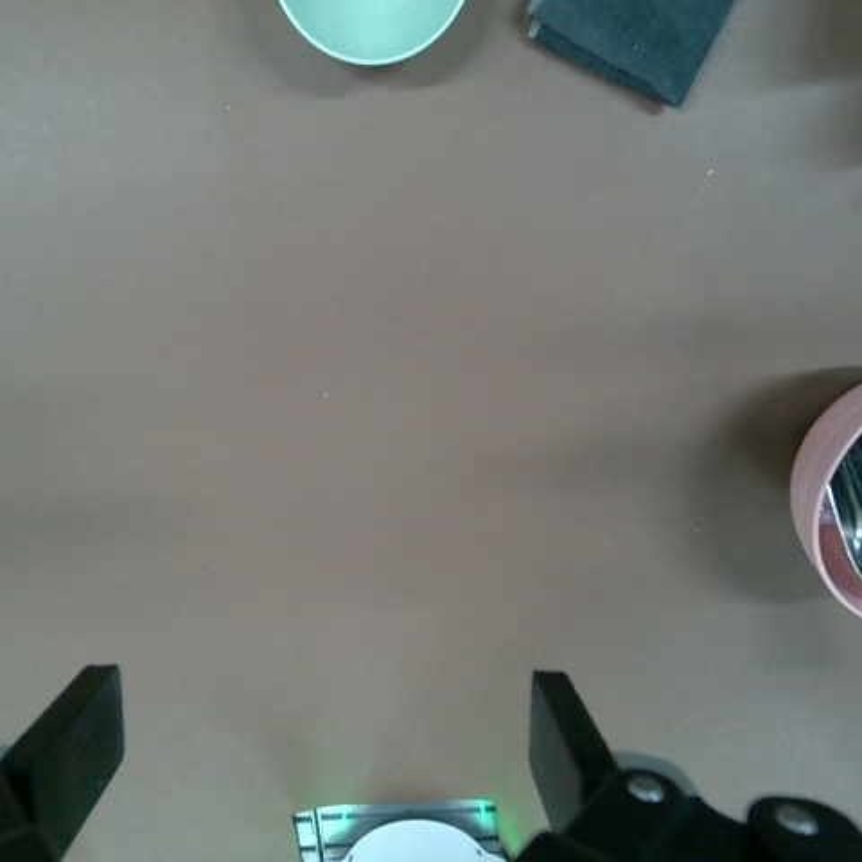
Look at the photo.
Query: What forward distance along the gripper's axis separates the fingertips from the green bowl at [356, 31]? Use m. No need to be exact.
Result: Roughly 0.31 metres.
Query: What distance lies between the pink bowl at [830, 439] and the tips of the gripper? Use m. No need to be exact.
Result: Roughly 0.44 metres.
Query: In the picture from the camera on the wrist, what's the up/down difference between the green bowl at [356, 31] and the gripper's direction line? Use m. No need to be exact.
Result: Up 0.28 metres.
